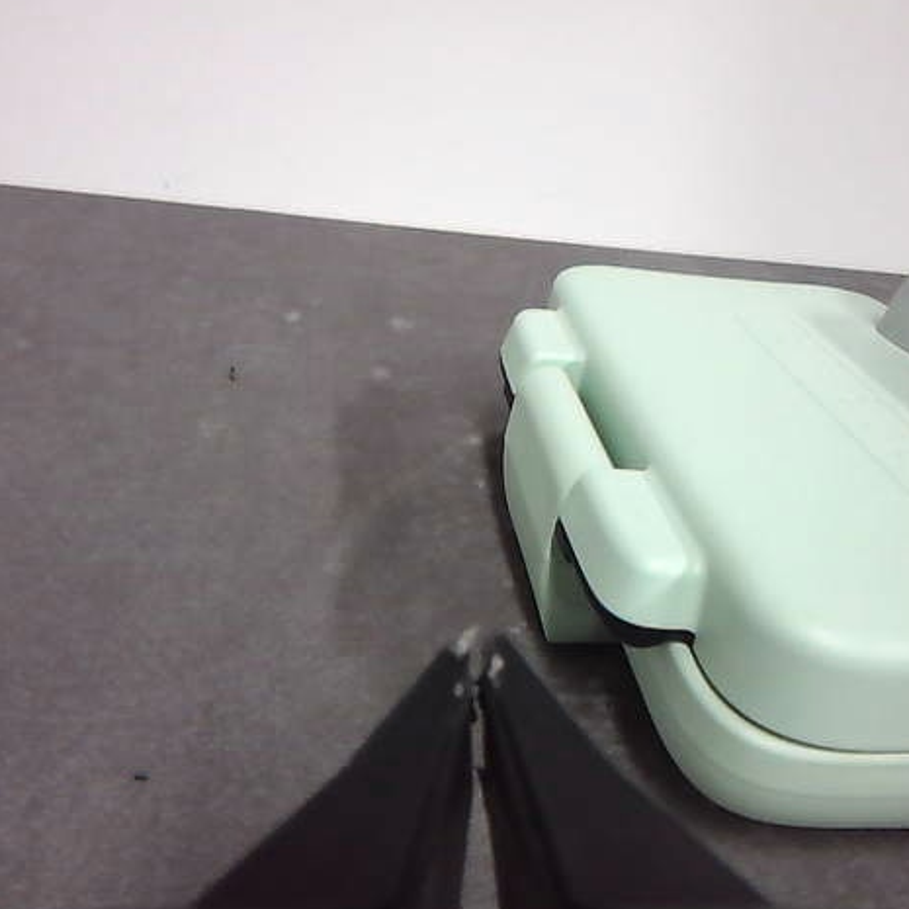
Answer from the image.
Measured against the claw, the lid at pixel (896, 546) lies right.
Projected onto the approach axis, the distance from the fingertips to the lid at pixel (896, 546) comes to 9.8 cm.
